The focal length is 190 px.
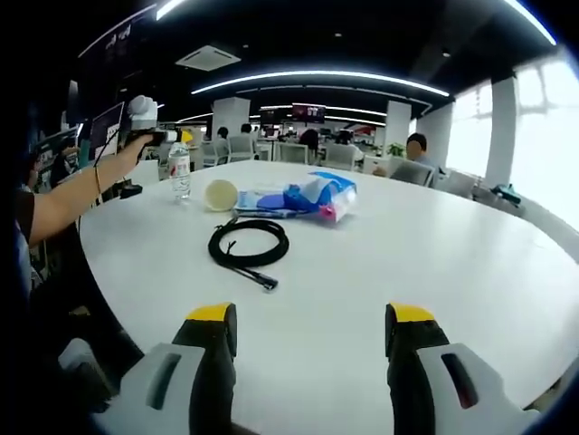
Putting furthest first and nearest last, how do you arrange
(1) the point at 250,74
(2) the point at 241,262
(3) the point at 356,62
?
(1) the point at 250,74, (3) the point at 356,62, (2) the point at 241,262

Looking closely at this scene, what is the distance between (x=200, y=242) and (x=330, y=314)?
9.18 inches

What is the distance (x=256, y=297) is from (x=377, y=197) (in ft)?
1.80

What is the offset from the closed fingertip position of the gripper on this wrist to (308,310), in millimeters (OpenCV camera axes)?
(-5, 39, 56)

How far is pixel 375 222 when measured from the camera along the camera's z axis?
41.3cm

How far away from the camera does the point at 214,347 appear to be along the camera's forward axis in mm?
63

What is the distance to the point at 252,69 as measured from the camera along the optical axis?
3.10 meters

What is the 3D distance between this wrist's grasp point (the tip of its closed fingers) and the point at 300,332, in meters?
0.06

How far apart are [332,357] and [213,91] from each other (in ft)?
19.12

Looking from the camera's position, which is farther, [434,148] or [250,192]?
[434,148]

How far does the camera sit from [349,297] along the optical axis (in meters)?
0.20

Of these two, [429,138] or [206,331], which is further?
[429,138]

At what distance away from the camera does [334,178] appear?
41.2 cm

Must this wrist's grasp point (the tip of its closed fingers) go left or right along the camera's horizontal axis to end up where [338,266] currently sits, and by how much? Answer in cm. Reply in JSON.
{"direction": "right", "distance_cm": 4.0}

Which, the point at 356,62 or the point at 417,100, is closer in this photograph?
the point at 356,62

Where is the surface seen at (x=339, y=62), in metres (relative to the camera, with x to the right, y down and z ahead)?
(0.748, -3.168, 2.788)

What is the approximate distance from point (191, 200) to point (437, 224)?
692 millimetres

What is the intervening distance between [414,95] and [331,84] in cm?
221.4

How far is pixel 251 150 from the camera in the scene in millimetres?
3135

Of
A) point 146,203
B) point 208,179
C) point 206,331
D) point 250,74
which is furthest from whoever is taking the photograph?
point 250,74

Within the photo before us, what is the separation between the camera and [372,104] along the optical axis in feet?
14.56

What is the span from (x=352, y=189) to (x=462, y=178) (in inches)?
104.98

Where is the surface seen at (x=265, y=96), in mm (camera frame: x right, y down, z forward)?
(-1089, -3643, 4691)

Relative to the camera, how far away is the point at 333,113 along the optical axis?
4.87 metres

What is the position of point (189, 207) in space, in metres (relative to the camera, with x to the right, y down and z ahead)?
(-0.280, -0.030, 0.413)

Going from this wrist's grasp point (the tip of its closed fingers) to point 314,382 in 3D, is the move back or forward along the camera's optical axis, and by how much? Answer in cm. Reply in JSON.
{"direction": "back", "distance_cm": 1.9}

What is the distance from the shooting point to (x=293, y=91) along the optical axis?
4553 mm
